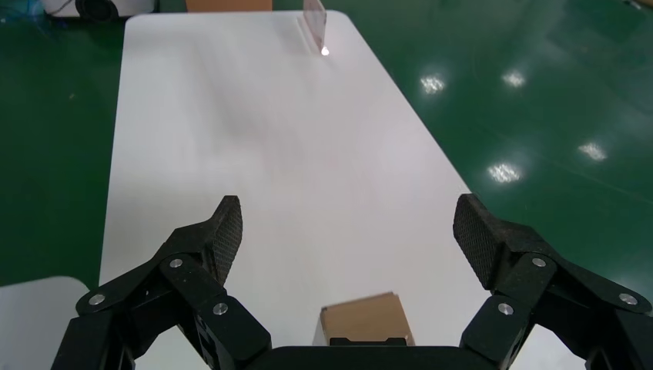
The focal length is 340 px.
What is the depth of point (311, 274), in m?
0.459
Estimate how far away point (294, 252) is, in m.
0.479
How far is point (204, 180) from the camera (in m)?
0.544
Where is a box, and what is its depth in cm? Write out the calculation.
Pixel: (366, 319)
Edge pixels: (319, 318), (406, 318)
Size in the image = 406 - 319 = 87 px
Real size ≈ 5.3 cm
Distance = focal length · real size / size in the image = 340 · 5.3 / 87 = 20.7 cm
